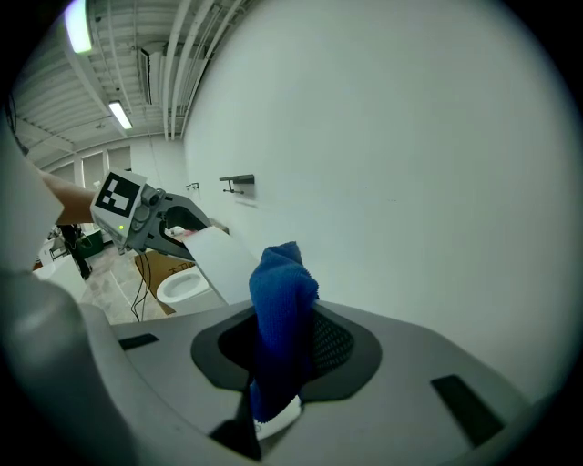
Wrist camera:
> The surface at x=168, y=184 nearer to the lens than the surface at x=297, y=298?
no
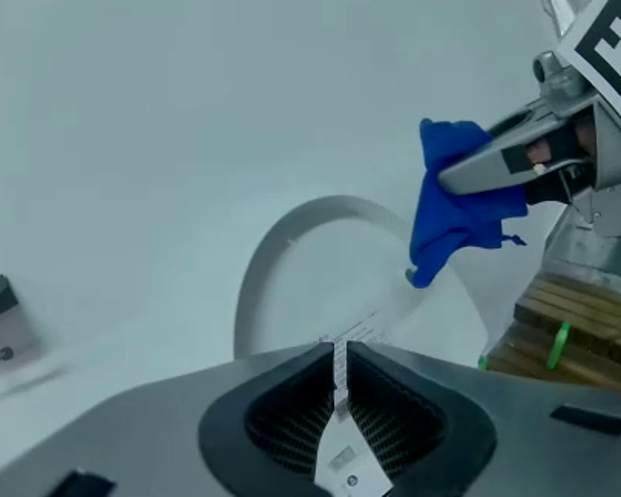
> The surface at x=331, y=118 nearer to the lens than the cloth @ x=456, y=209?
no
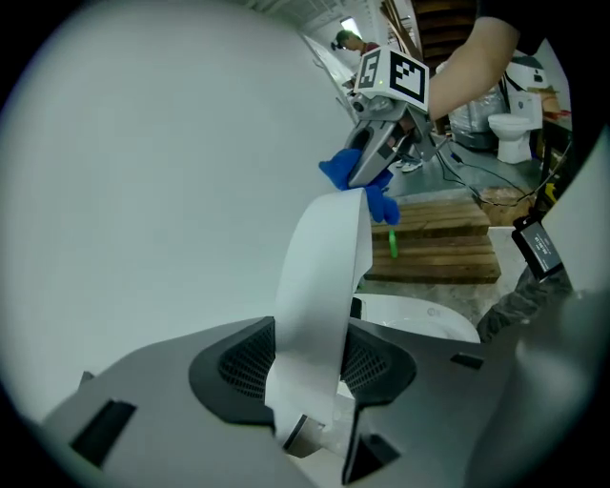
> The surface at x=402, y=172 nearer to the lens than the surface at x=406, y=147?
no
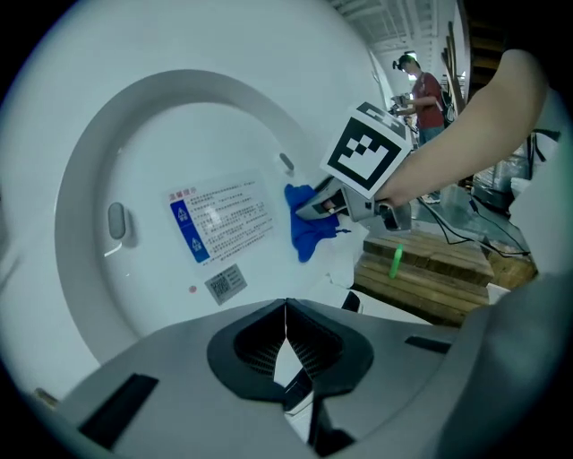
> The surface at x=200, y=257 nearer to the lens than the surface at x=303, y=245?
yes
